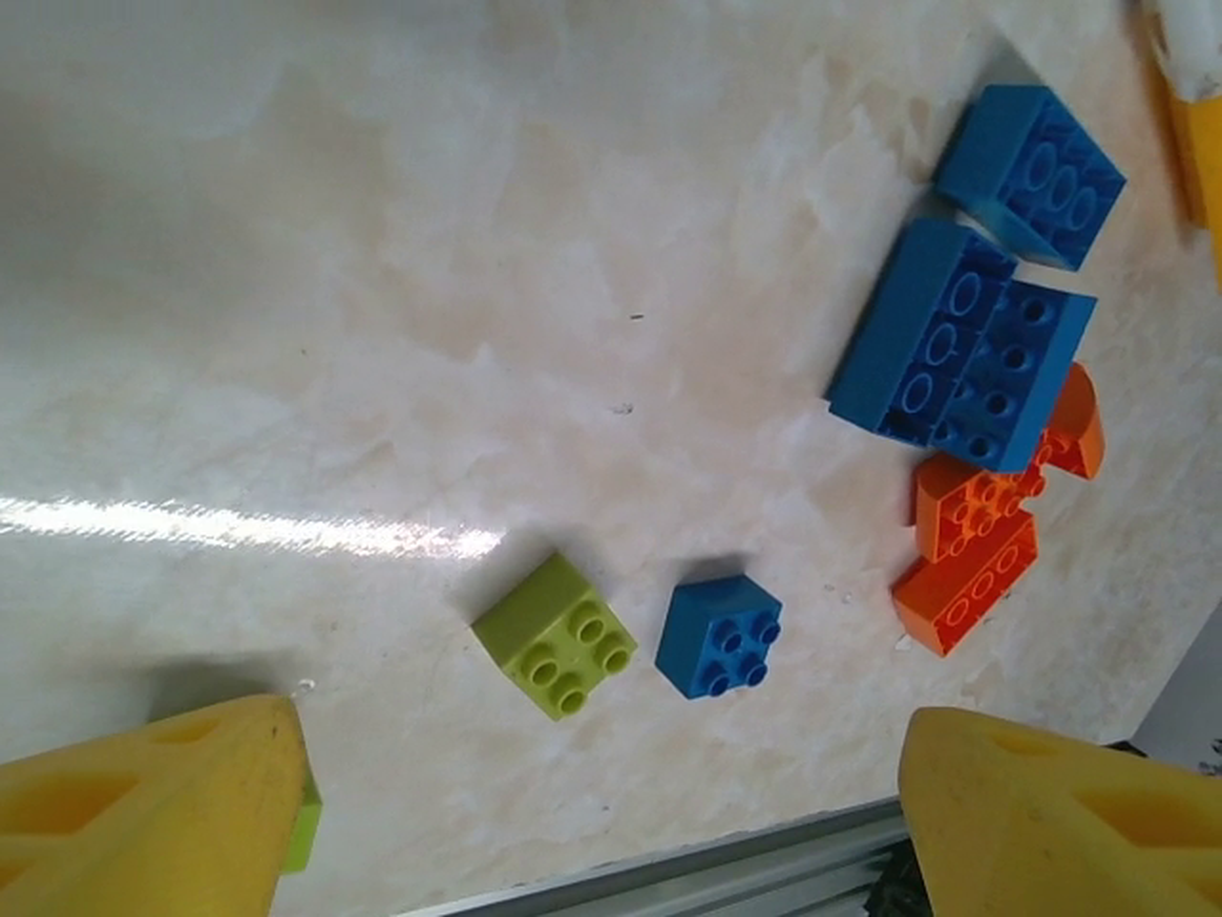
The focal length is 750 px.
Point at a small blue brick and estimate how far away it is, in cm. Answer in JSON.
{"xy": [722, 621], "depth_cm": 23.2}
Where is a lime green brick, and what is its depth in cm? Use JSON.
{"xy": [554, 635], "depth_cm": 19.4}
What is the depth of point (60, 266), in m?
0.125
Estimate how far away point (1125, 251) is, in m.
0.305
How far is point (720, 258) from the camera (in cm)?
19.7
